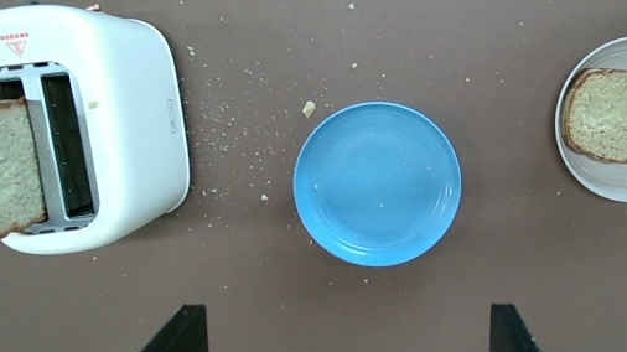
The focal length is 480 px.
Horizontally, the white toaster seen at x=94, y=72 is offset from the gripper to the left.
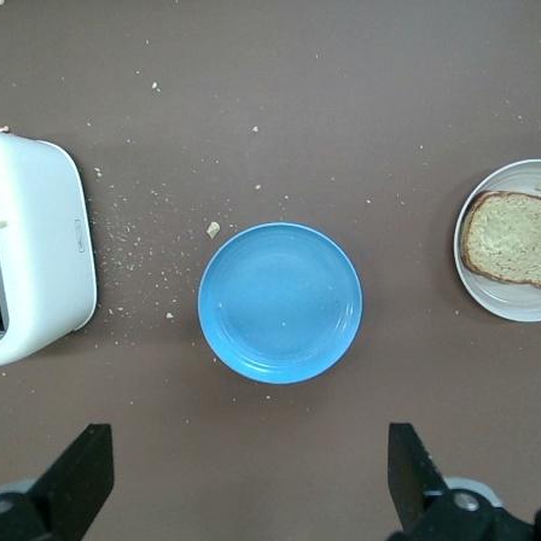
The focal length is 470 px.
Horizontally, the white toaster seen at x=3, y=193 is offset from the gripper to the left.
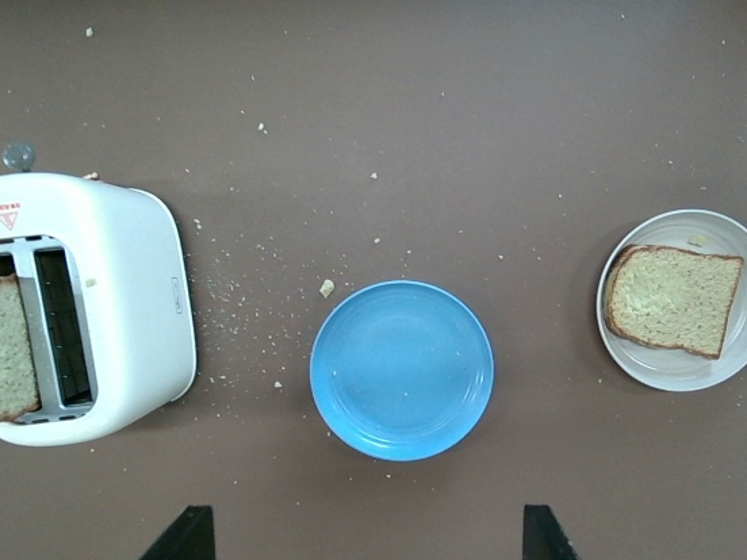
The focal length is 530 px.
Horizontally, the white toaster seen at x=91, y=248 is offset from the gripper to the left.
